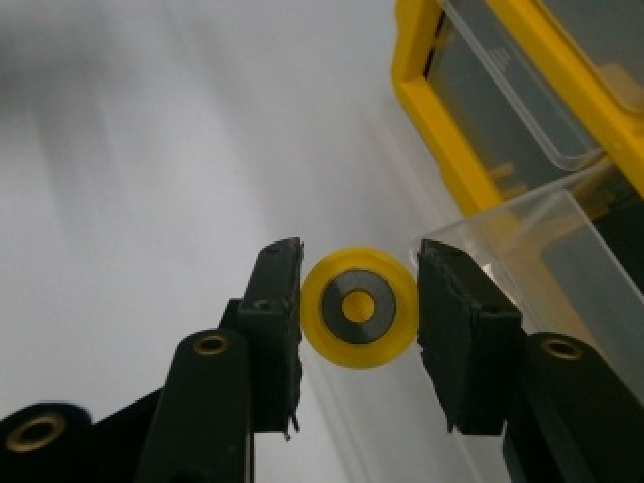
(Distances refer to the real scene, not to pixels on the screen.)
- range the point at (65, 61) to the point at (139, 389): 24.8 cm
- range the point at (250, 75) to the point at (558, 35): 20.8 cm
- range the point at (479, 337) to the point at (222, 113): 27.4 cm
